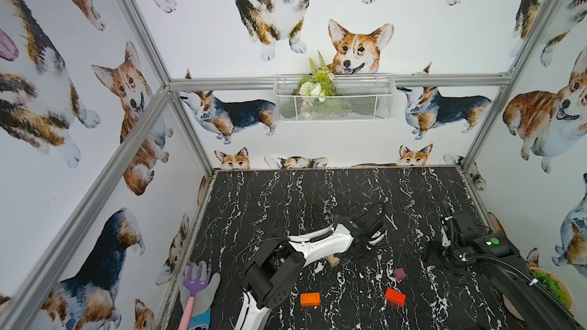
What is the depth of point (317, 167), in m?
1.280
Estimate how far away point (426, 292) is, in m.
0.882
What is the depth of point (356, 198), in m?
1.144
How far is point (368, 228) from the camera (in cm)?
74.4
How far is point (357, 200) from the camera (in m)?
1.128
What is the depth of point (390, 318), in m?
0.833
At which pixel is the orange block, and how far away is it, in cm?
(307, 299), 85.1 cm
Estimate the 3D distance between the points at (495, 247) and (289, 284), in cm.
41.6
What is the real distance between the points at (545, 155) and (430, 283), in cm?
54.2
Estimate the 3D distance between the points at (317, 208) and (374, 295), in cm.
39.9
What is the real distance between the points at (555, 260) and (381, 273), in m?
0.517
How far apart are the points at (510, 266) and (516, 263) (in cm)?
3.3
